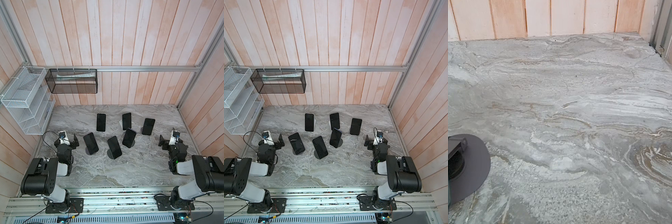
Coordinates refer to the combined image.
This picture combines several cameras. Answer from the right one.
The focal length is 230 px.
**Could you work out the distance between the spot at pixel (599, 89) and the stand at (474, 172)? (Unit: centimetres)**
I'd say 19.9 centimetres.

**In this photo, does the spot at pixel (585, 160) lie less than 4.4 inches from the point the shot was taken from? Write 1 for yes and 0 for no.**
0

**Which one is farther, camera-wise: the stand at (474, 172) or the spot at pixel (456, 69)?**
The spot at pixel (456, 69) is the more distant one.

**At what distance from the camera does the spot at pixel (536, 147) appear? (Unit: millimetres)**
Around 261 millimetres.

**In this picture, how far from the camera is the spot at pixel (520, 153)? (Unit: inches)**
Looks like 10.0 inches.

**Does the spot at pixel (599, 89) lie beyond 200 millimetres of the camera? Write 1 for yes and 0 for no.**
1

